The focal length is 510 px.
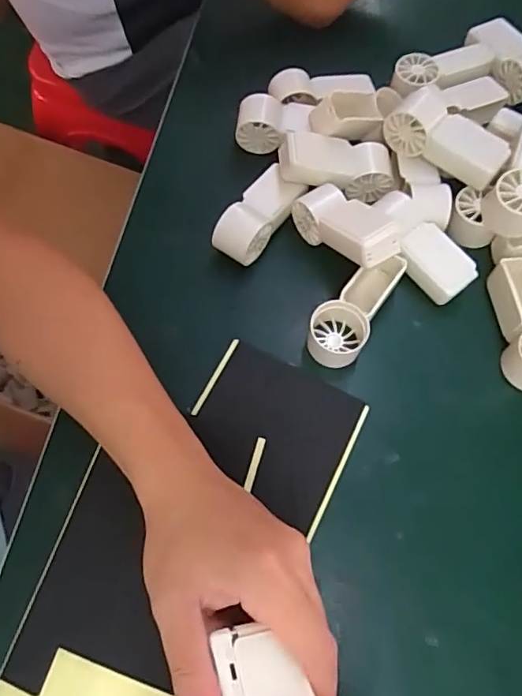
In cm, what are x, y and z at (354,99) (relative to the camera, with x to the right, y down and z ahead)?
(7.4, -19.8, 39.3)

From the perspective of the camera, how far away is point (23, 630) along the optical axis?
0.986ft

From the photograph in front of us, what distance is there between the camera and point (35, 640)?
0.299 metres

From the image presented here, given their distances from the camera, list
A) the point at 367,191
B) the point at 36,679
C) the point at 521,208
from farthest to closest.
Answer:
the point at 367,191, the point at 521,208, the point at 36,679

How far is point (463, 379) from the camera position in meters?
0.373

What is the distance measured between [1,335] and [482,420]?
0.328 m

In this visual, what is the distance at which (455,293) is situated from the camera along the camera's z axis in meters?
0.378

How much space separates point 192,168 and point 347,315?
0.215m

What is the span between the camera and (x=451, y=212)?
1.282 feet

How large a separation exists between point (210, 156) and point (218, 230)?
5.13 inches

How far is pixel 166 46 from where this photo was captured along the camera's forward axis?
649 millimetres

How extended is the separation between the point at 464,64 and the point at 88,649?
0.544 metres

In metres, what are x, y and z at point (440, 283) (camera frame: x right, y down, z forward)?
(0.133, -0.049, 0.378)

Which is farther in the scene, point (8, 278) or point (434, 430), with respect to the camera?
point (434, 430)

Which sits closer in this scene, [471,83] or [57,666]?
[57,666]

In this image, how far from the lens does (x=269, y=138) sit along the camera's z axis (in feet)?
1.377

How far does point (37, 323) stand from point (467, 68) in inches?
17.08

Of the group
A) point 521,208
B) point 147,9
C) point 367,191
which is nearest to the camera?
point 521,208

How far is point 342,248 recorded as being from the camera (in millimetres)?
366

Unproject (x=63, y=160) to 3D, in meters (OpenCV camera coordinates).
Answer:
(-0.324, -0.308, 0.800)

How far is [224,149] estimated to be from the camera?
46.4 centimetres

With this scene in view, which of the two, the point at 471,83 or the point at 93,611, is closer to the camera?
the point at 93,611

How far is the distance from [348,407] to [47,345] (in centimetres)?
20.3
